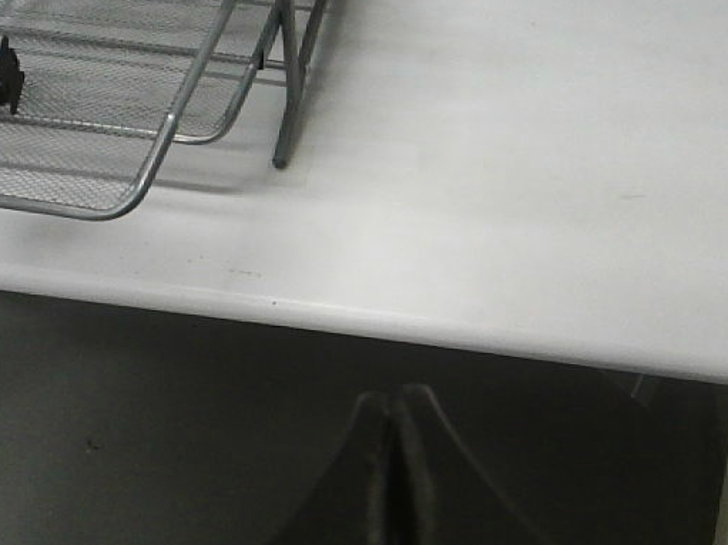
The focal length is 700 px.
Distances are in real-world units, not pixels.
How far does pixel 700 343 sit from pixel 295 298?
0.802 ft

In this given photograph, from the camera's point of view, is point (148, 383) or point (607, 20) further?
point (148, 383)

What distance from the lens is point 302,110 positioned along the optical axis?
1.749ft

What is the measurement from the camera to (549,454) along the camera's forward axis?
1.005 metres

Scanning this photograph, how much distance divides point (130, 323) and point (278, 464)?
0.334 m

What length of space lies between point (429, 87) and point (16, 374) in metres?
0.885

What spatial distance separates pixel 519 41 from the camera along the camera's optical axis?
58.0 cm

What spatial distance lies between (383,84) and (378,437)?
0.486 metres

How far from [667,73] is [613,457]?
2.043ft

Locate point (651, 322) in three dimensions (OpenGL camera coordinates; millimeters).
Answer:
(175, -30, -423)

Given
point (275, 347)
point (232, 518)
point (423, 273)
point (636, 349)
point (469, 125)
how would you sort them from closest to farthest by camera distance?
1. point (636, 349)
2. point (423, 273)
3. point (469, 125)
4. point (232, 518)
5. point (275, 347)

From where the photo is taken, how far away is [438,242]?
0.459 metres

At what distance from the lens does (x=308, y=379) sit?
1.100m

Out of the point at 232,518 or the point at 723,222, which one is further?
the point at 232,518

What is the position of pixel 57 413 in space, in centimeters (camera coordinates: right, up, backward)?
(-46.5, -21.4, -109.8)

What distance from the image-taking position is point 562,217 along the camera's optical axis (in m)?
0.471

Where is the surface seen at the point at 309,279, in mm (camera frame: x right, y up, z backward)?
(-34, -4, -444)

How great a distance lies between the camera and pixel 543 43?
57.8 cm

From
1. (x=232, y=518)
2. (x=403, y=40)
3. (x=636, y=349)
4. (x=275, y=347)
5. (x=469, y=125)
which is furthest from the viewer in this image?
(x=275, y=347)

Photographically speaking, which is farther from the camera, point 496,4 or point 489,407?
point 489,407

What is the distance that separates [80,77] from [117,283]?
198 mm

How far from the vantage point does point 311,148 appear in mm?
510

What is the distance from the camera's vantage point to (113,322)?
1.150m
